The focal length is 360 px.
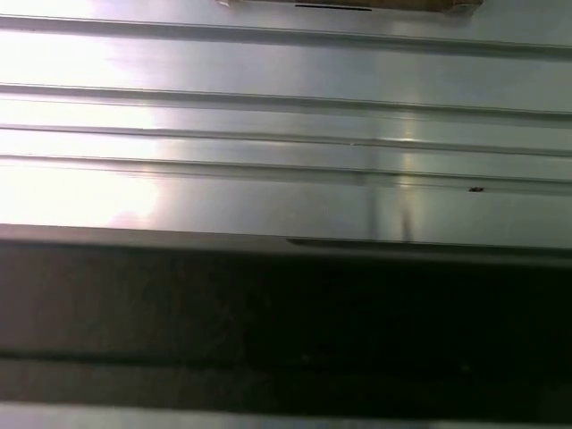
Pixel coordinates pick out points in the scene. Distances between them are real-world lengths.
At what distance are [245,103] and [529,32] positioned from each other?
0.562 feet

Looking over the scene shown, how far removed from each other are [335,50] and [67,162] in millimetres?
168

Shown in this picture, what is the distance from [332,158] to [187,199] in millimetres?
88

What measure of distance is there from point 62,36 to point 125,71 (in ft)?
0.138

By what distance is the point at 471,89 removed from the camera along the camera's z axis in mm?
204

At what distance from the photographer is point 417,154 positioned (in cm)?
20.8

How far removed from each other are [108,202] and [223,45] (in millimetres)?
113

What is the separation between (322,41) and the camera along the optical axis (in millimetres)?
203

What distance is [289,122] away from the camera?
20.3 cm

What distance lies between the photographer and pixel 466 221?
0.210 metres

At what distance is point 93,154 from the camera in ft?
0.664

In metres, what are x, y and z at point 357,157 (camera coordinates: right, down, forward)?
(0.043, -0.035, 0.208)

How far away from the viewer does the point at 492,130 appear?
0.672ft

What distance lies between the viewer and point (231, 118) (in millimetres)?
202

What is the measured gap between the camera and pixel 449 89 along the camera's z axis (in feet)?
0.668

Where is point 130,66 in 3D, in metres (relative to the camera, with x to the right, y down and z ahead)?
(-0.088, -0.087, 0.201)

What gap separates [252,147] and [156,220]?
70 millimetres

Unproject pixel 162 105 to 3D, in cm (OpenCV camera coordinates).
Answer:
(-7.0, -6.4, 20.2)
